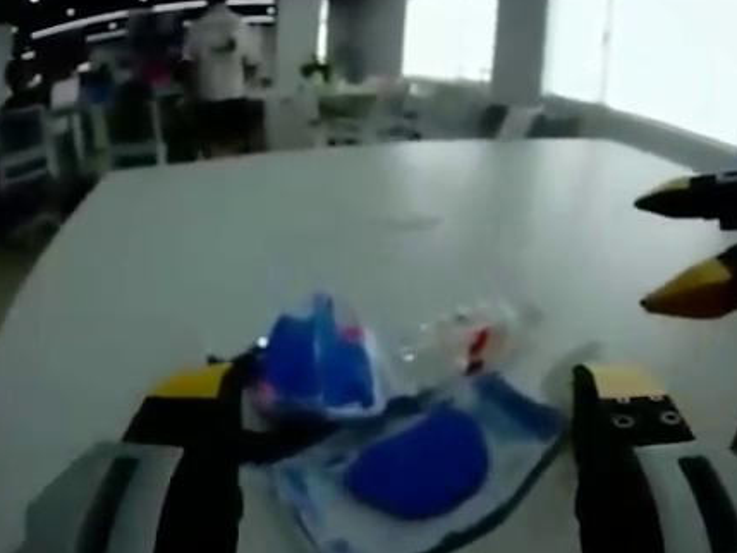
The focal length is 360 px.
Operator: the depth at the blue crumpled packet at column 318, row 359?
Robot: 11.3 inches, roughly.
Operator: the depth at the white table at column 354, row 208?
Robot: 26.9 inches, roughly.
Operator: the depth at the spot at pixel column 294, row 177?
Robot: 32.9 inches, roughly.
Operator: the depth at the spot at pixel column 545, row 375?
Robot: 12.8 inches, roughly.
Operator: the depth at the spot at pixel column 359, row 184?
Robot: 31.5 inches, roughly.
